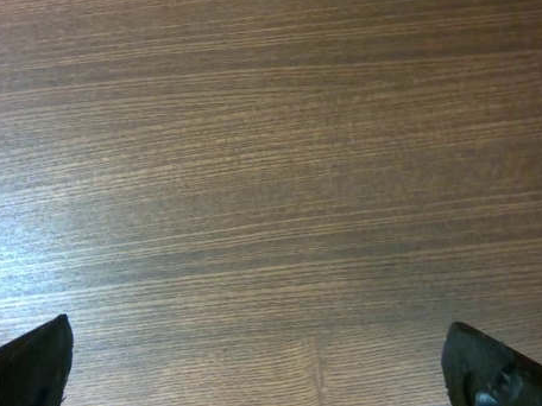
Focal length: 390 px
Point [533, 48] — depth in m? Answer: 0.250 metres
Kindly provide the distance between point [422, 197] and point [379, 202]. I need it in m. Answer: 0.027 metres
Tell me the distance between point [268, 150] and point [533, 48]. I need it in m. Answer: 0.183 metres
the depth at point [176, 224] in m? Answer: 0.237 metres
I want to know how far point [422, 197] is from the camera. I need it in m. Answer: 0.240 metres
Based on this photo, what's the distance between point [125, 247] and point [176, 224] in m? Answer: 0.035 metres
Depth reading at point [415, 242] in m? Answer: 0.237 metres
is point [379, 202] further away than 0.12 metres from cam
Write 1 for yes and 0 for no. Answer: 1
